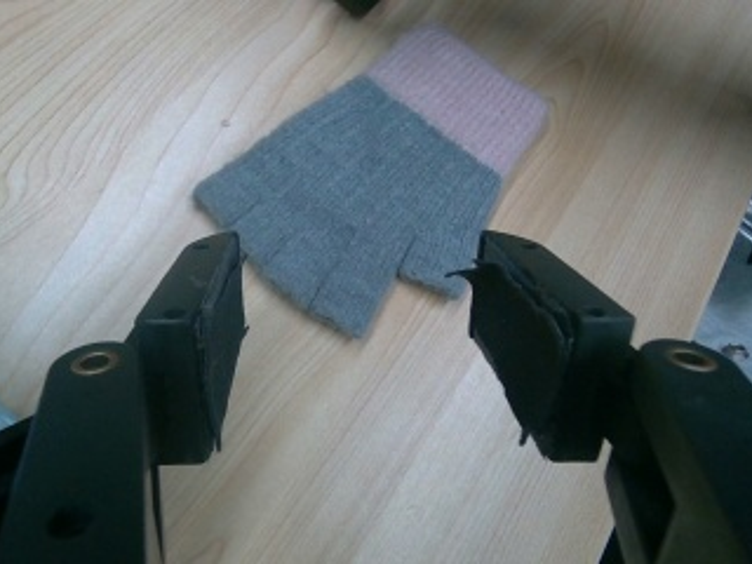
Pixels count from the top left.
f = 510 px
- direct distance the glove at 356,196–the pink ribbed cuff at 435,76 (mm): 86
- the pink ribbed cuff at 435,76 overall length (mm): 85
